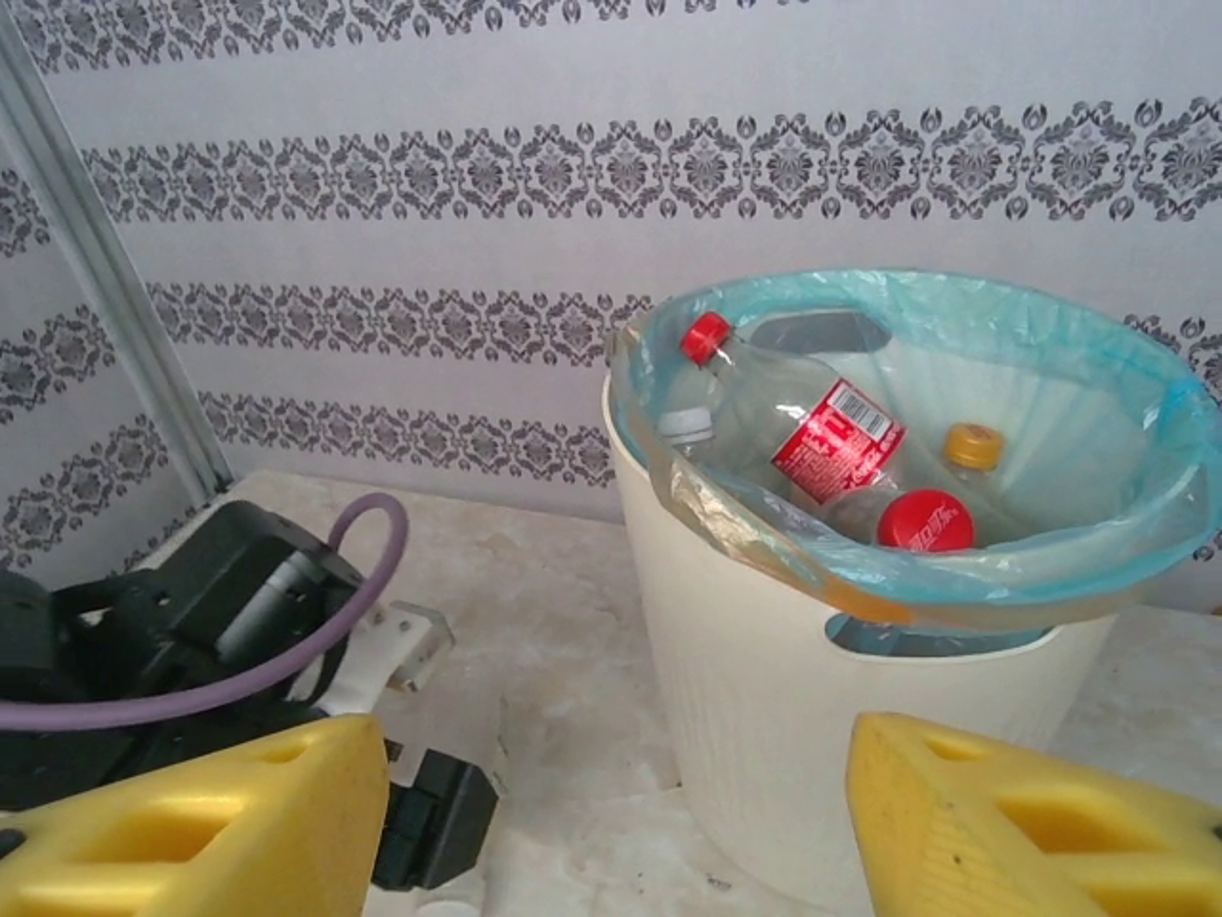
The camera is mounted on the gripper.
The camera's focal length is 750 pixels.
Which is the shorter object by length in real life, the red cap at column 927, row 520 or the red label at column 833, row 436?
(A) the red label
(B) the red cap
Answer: (B)
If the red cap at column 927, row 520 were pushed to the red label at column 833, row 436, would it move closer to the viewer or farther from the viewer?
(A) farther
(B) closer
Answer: (A)
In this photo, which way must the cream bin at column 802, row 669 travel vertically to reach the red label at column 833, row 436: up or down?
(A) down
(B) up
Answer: (B)
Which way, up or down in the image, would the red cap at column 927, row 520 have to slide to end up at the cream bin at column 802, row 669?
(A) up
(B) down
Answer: (B)
